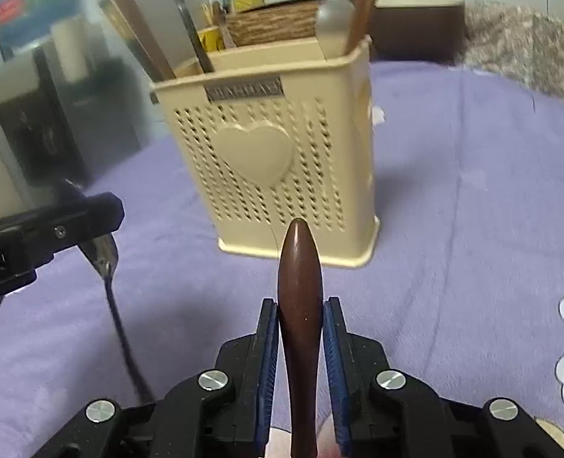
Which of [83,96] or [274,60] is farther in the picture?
[83,96]

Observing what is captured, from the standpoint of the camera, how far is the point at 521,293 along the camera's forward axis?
0.214 m

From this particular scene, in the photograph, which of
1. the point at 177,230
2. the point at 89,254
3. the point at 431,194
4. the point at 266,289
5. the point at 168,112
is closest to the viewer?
the point at 89,254

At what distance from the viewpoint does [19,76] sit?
0.746 m

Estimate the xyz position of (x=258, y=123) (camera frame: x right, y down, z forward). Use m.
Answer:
(-0.015, -0.064, 0.218)

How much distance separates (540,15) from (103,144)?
1177 mm

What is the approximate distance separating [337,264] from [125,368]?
17.7cm

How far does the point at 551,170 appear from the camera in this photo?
30.0 centimetres

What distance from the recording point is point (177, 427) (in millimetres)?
65

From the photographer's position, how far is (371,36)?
70.8cm

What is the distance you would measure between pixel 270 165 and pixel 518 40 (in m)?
0.685

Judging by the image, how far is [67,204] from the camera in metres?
0.141

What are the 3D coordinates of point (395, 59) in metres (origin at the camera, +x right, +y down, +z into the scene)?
(0.241, -0.364, 0.712)

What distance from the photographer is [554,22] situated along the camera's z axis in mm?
525

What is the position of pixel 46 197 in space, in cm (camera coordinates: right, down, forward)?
(-78.1, -9.6, 104.2)

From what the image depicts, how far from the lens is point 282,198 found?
0.256 m

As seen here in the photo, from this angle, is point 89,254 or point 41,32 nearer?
point 89,254

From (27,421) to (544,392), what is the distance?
353 millimetres

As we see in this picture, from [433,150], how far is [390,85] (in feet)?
0.681

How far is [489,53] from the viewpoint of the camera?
63.5 cm

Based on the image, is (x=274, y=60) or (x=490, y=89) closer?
(x=274, y=60)

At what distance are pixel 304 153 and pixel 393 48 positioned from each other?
611 mm

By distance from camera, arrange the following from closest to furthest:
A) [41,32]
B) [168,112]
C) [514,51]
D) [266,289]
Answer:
[168,112], [266,289], [514,51], [41,32]
